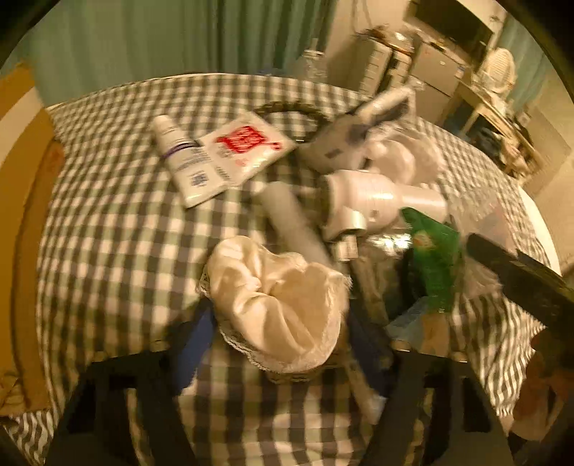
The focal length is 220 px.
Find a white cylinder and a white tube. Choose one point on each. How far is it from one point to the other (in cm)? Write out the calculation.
White cylinder: at (294, 218), depth ≈ 13.4 cm
White tube: at (184, 168), depth ≈ 14.1 cm
Difference in the image plane ≈ 8.6 cm
Depth difference = 14.1 - 13.4 = 0.7 cm
Total distance = sqrt(difference in the image plane^2 + depth difference^2) = sqrt(8.6^2 + 0.7^2) = 8.6 cm
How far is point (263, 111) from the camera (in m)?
0.19
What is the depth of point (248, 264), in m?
0.11
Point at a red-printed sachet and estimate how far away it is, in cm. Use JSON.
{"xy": [244, 147], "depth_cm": 15.9}
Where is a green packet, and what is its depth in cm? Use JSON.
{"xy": [434, 261], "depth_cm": 9.4}
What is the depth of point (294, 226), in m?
0.13
